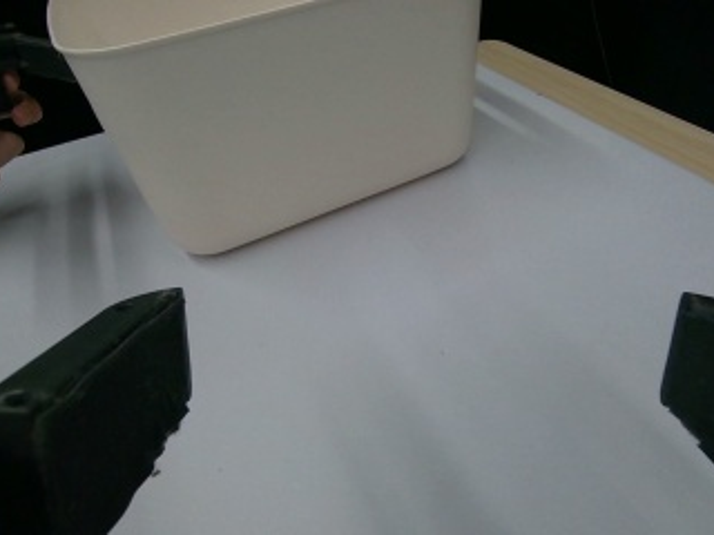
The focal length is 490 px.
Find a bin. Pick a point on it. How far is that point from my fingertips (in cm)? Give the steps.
Where the fingertips would meet: pixel (414, 295), depth ≈ 11.2 cm
Bin: pixel (273, 112), depth ≈ 28.3 cm
Ahead = object depth - fingertip depth = 28.3 - 11.2 = 17.1 cm
Right of the fingertips ≈ -6.9 cm
Down from the fingertips ≈ -9.7 cm
Distance = sqrt(ahead^2 + right^2 + down^2) = sqrt(17.1^2 + (-6.9)^2 + (-9.7)^2) = 20.8 cm
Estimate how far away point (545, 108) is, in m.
0.436
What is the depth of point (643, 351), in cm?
24.8
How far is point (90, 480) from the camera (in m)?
0.062
